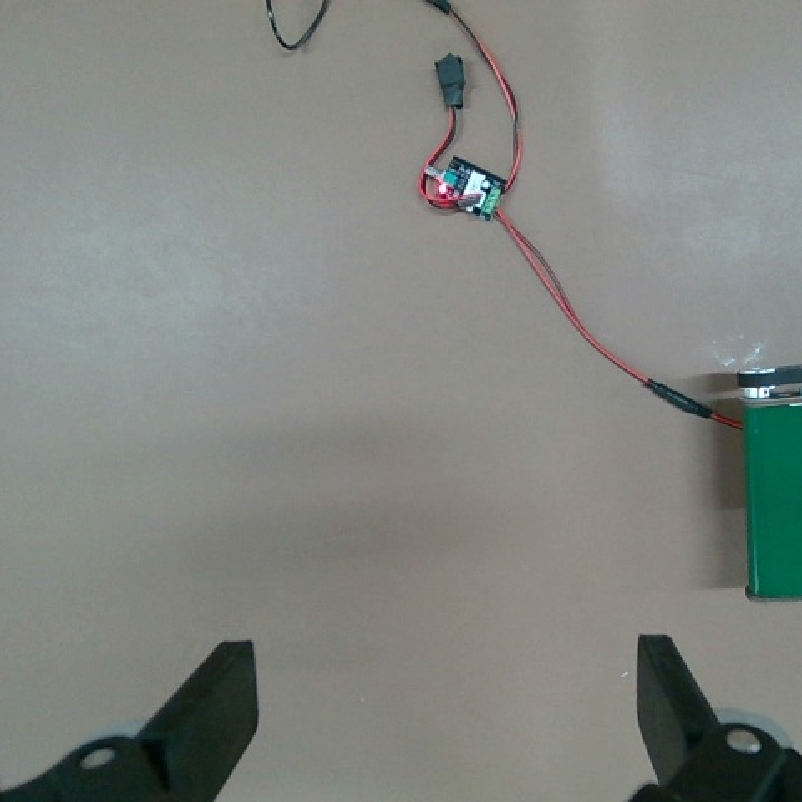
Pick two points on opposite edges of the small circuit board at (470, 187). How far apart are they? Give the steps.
Actual size ≈ 4.9 cm
Edges: (443, 174), (497, 201)
Apparent size = sqrt((497 - 443)^2 + (201 - 174)^2) = 60 px
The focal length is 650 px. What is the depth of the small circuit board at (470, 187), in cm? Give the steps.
Depth = focal length * actual size / apparent size = 650 * 4.9 / 60 = 53.1 cm
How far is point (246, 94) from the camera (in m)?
0.539
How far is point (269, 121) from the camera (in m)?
0.540
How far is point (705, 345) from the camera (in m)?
0.535
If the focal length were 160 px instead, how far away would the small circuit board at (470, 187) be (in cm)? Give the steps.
Depth = focal length * actual size / apparent size = 160 * 4.9 / 60 = 13.1 cm
